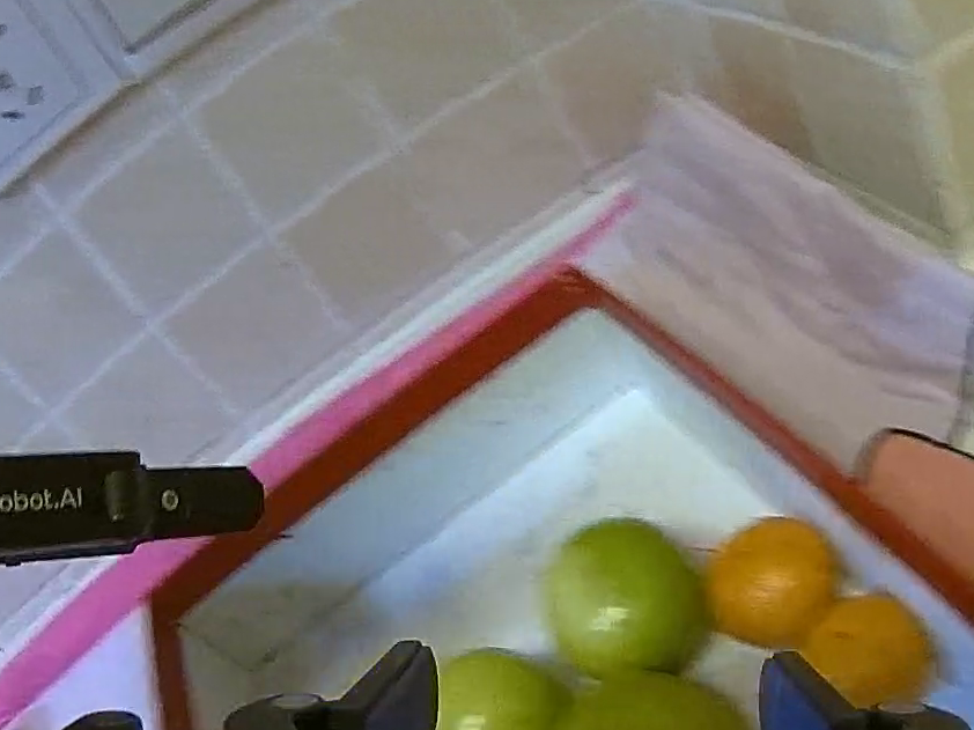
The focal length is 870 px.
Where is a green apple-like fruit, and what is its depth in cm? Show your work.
Location: (627, 606)
Edge pixels: (546, 604), (702, 589)
Size in pixels = √((702 − 546)² + (604 − 589)²) = 157 px
True size ≈ 4.8 cm
Distance = focal length × true size / size in pixels = 870 × 4.8 / 157 = 26.6 cm
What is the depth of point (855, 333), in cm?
32.2
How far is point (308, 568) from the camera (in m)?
0.343
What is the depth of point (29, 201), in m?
0.326
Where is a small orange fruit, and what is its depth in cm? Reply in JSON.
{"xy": [871, 648], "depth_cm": 22.3}
